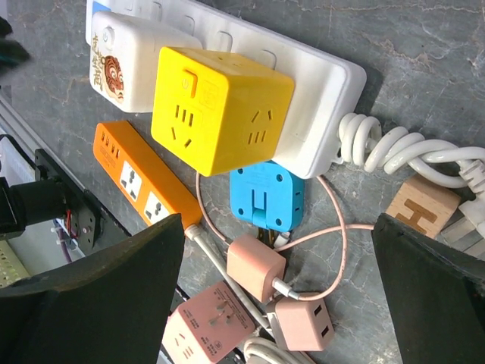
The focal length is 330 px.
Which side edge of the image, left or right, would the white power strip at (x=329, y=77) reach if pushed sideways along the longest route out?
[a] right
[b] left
b
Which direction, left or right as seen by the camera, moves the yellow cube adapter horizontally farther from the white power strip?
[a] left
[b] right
a
